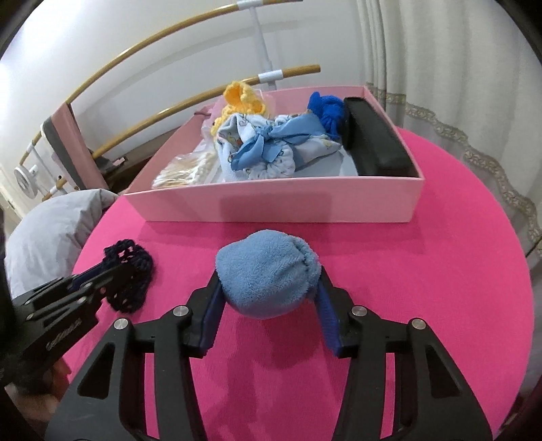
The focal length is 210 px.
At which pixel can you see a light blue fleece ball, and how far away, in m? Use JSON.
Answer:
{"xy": [267, 271], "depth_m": 0.092}

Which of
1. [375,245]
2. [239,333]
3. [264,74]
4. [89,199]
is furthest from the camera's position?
[264,74]

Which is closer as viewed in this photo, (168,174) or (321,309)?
(321,309)

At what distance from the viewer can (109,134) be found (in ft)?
3.911

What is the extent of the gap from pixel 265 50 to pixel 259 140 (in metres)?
1.110

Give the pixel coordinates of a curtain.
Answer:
(457, 68)

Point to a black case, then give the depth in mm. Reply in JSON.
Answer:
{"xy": [376, 142], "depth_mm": 142}

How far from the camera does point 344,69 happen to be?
1.183 m

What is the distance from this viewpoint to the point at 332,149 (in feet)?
0.666

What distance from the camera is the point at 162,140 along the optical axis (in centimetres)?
123.9

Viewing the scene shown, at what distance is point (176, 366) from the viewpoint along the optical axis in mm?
48

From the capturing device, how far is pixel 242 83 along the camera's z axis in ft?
0.602

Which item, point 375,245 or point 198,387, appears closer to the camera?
point 198,387

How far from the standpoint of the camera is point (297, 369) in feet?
0.339

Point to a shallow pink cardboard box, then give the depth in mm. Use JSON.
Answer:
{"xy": [278, 209], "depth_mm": 166}

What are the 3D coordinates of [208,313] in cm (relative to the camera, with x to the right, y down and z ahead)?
(-2.4, 3.9, 7.6)

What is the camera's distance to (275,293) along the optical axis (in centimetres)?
9.0

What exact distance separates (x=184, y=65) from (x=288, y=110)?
1.203m

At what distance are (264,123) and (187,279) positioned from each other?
0.481 feet

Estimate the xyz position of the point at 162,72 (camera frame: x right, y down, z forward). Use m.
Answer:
(-0.702, -0.953, 0.999)

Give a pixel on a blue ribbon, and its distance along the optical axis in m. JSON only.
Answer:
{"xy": [267, 149], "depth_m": 0.159}
